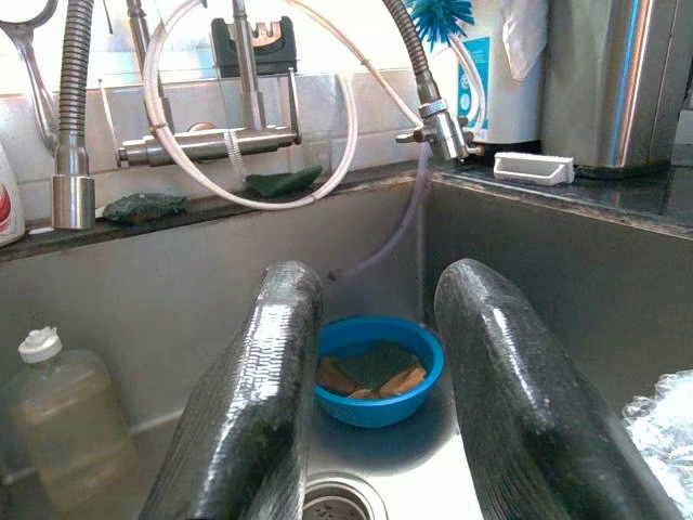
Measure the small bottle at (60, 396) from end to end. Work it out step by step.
Physical size: about 15.8 cm
Endpoints: (31, 332), (103, 489)
Size in pixels = sqrt((103 - 31)^2 + (489 - 332)^2) = 173 px
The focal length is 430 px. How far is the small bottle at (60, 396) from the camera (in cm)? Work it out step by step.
Depth = focal length * physical size / size in pixels = 430 * 15.8 / 173 = 39.3 cm
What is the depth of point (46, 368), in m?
0.363
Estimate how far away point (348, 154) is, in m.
0.522
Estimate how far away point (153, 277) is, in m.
0.431
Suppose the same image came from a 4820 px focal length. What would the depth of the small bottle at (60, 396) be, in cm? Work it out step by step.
Depth = focal length * physical size / size in pixels = 4820 * 15.8 / 173 = 440.2 cm
